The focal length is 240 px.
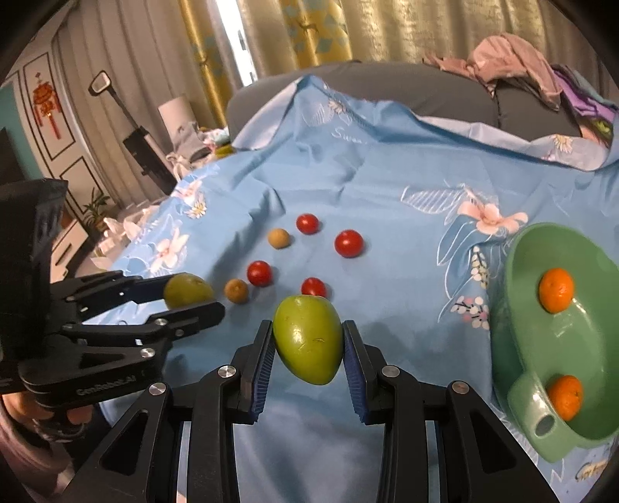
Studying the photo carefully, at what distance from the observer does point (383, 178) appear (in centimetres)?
34.5

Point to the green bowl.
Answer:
[518,348]

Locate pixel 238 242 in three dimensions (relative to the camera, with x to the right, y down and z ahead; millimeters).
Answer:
(-87, -29, 289)

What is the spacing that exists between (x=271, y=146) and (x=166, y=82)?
3.421 ft

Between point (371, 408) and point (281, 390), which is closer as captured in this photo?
point (371, 408)

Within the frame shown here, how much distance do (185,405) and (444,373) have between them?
0.16 m

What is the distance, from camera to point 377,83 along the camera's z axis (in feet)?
1.39

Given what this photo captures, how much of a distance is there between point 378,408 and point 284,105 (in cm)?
64.5

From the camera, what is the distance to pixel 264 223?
0.33 m

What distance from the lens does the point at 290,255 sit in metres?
0.29

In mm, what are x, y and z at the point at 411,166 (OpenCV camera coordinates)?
(186, -178, 373)

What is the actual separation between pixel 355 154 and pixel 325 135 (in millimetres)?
137

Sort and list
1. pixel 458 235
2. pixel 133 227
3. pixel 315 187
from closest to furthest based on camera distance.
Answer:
pixel 458 235 < pixel 315 187 < pixel 133 227

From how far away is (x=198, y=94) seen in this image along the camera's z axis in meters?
0.93

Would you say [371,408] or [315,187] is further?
[315,187]

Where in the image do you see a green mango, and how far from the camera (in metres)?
[308,343], 0.099 metres

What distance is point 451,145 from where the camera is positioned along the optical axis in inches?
16.52

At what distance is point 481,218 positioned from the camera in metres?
0.23

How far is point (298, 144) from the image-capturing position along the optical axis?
0.49 metres
